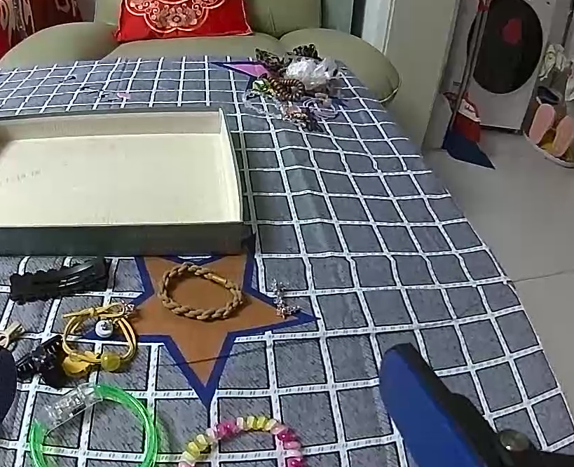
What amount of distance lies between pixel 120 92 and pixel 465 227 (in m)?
0.499

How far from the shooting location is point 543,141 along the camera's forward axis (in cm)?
197.6

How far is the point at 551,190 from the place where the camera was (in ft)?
5.828

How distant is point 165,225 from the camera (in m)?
0.323

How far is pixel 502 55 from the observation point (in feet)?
5.696

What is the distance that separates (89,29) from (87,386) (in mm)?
1155

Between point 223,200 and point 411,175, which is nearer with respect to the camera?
point 223,200

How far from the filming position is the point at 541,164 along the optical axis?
1.966 metres

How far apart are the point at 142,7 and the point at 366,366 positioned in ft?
3.998

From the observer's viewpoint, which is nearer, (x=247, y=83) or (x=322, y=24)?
(x=247, y=83)

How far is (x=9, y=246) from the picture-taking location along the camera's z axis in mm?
306

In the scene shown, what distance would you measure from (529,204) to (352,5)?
1073 mm

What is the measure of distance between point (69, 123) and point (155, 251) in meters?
0.238

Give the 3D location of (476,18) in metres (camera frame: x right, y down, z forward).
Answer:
(0.812, -0.842, 1.479)

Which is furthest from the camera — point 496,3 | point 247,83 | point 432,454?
point 496,3

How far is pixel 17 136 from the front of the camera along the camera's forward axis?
44.4 cm

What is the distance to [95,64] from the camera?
0.668 m

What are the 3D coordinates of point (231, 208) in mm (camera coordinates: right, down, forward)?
(-51, -23, 396)

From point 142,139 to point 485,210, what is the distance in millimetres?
1429

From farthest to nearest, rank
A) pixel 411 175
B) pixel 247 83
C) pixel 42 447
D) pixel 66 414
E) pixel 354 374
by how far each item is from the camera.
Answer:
1. pixel 247 83
2. pixel 411 175
3. pixel 354 374
4. pixel 66 414
5. pixel 42 447

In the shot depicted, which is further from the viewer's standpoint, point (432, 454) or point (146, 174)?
point (146, 174)

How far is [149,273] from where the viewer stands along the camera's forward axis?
0.330 meters

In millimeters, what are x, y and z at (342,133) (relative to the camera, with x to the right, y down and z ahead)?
(76, -130, 560)
